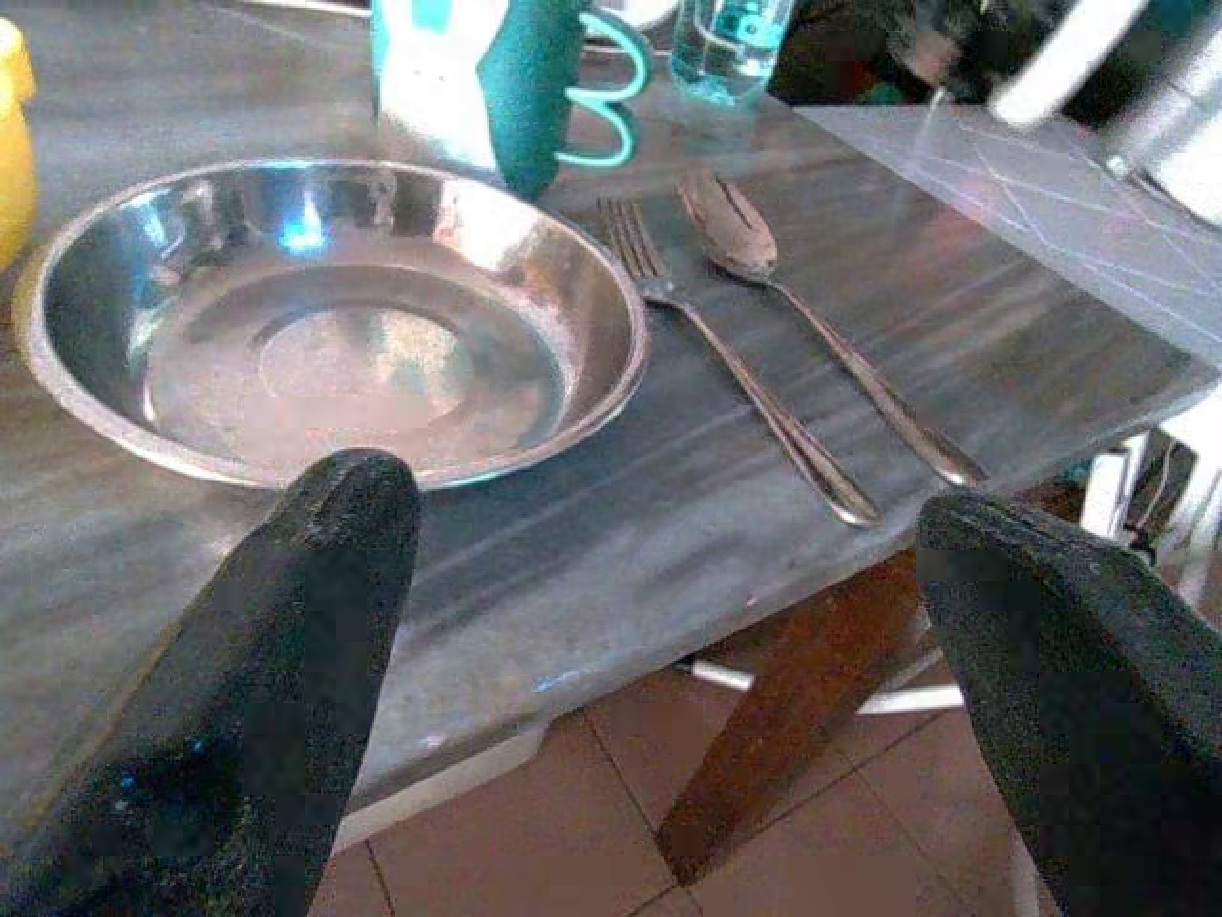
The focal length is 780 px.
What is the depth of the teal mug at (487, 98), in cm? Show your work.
Physical span ≈ 9.3 cm
Edge pixels: (375, 98), (631, 98)
Span in the image = 631 - 375 = 256 px
Depth = focal length × physical span / span in the image = 780 × 9.3 / 256 = 28.3 cm
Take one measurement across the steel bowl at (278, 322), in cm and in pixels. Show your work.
Physical span ≈ 15.7 cm
Edge pixels: (16, 320), (646, 327)
Span in the image = √((646 - 16)² + (327 - 320)²) = 630 px
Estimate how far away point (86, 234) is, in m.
0.200
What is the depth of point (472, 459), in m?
0.208
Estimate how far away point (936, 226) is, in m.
0.404
